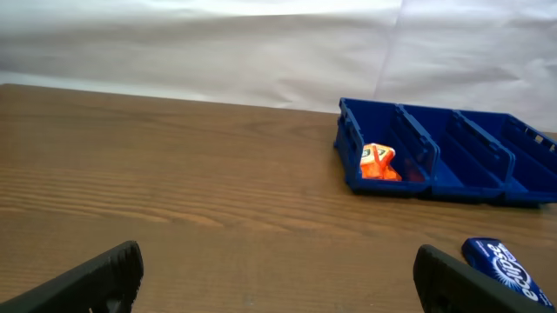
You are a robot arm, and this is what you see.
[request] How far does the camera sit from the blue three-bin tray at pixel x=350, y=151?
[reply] The z-distance from the camera to the blue three-bin tray at pixel x=350, y=151 is 397 millimeters.
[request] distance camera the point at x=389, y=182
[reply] The point at x=389, y=182 has a depth from the camera of 363 millimeters.
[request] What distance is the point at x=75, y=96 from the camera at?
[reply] The point at x=75, y=96 is at a depth of 580 millimeters.
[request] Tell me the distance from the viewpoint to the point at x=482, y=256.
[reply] The camera depth at the point at x=482, y=256 is 286 millimeters.
